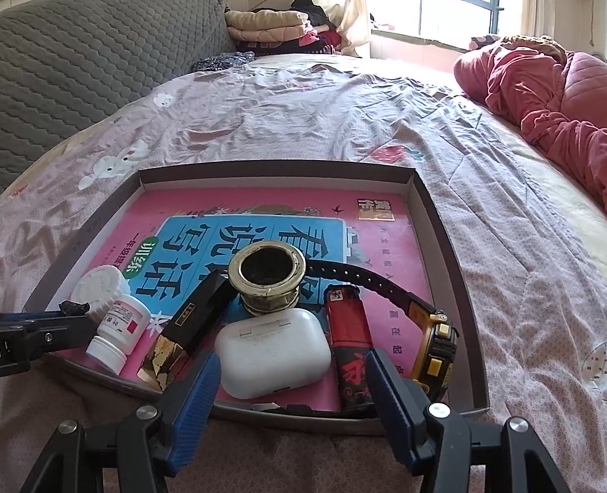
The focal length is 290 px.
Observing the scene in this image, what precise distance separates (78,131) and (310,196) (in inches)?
33.34

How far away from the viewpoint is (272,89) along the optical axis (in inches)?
24.54

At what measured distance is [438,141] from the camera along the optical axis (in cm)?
42.4

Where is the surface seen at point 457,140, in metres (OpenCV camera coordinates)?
(0.263, -0.189, 0.424)

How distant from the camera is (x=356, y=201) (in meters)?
0.270

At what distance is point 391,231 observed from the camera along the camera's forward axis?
23.8 centimetres

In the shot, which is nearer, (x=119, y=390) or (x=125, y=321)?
(x=119, y=390)

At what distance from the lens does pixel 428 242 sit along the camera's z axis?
0.212 m

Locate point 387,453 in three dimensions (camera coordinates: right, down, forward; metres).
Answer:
(0.044, 0.103, 0.114)

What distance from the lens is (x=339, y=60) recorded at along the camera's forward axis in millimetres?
1196

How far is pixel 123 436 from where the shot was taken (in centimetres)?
5.3

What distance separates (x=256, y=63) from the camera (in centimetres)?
123.1

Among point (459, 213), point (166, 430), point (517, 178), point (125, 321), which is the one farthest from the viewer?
point (517, 178)

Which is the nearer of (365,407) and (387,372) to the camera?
(387,372)

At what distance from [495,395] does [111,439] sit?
18.4 centimetres

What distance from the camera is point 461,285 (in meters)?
0.155

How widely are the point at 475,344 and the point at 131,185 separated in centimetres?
34.5

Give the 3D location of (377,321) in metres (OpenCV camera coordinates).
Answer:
(0.046, 0.046, 0.171)

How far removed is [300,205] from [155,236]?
13.8cm

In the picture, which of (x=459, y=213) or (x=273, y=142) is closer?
(x=459, y=213)

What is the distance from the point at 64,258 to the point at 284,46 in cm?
184.6

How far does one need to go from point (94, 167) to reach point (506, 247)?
1.919 feet

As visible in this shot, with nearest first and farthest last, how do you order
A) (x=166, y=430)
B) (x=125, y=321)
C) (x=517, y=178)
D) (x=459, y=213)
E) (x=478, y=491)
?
(x=166, y=430), (x=478, y=491), (x=125, y=321), (x=459, y=213), (x=517, y=178)
